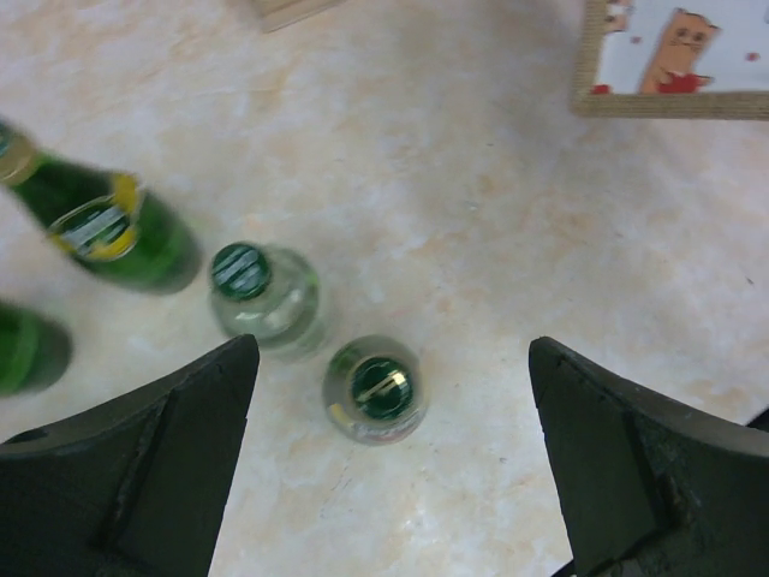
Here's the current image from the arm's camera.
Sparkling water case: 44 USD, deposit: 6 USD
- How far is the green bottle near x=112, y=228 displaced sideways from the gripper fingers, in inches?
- It comes to 6.1 in to the left.
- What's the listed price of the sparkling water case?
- 44 USD
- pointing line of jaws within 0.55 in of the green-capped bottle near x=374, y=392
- no
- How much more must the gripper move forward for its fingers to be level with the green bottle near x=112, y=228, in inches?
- About 4.3 in, forward only.
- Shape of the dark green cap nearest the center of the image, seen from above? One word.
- round
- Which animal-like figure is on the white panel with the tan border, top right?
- a brown bear-like cartoon
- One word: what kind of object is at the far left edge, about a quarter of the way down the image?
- bottle
